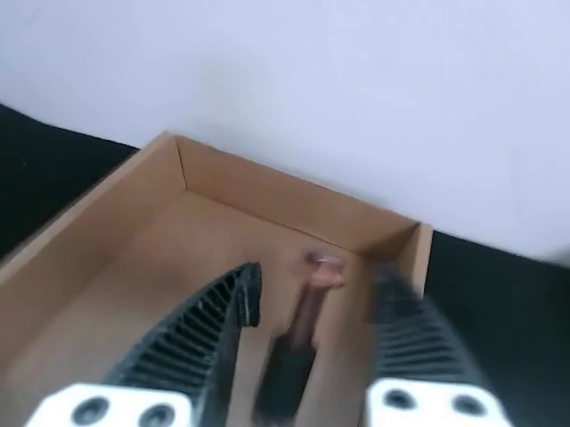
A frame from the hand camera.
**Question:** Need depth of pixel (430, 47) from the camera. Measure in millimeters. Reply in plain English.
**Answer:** Estimated at 198 mm.

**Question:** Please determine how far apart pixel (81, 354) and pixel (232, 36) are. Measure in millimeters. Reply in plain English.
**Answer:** Looks like 181 mm.

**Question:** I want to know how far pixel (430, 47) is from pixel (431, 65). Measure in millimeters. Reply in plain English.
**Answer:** Roughly 9 mm in a straight line.

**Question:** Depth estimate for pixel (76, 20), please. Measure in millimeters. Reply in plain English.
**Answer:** Pixel (76, 20) sits about 243 mm away.

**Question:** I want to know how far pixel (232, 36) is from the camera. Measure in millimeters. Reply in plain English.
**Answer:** About 223 mm from the camera.

